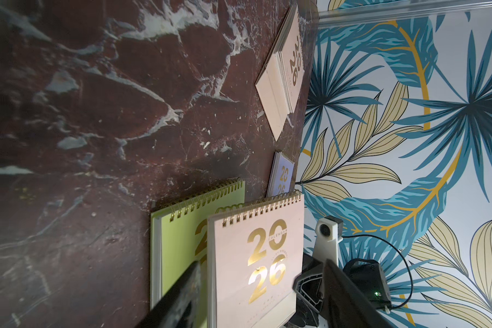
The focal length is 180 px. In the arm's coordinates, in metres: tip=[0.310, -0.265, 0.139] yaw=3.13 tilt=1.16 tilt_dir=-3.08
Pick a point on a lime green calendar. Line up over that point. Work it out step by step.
Lime green calendar: pixel (179, 222)
Going straight down, the gripper lands at: (116, 207)
Error right in the image ~ 0.037 m
Error up in the image ~ -0.037 m
Image right, in the arm's axes = (cos(yaw), sin(yaw)) = (cos(3.13), sin(3.13)) = (-1.000, 0.012)
Image up, in the arm's axes = (-sin(yaw), cos(yaw)) = (-0.012, -1.000)
Move = error right * image right + error up * image up = 0.037 * (-1.000, 0.012) + (-0.037) * (-0.012, -1.000) = (-0.037, 0.037) m
Target = tip + move = (0.310, -0.265) + (-0.037, 0.037) = (0.273, -0.228) m
Distance to move = sqrt((-0.037)**2 + 0.037**2) = 0.052 m
Lined up already (within 0.02 m)? 0.052 >= 0.02, so no
